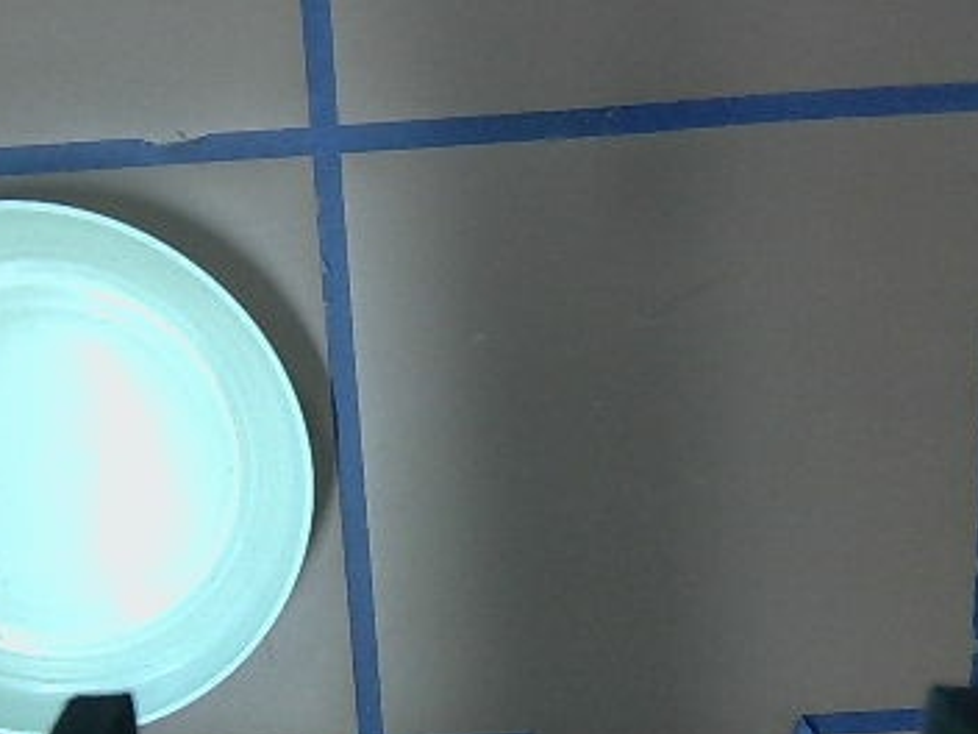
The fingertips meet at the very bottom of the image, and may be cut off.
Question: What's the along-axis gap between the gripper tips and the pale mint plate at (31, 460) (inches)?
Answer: 12.2 in

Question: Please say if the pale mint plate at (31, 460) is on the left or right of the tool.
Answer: Left

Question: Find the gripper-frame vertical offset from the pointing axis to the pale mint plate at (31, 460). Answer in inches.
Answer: 1.7 in down

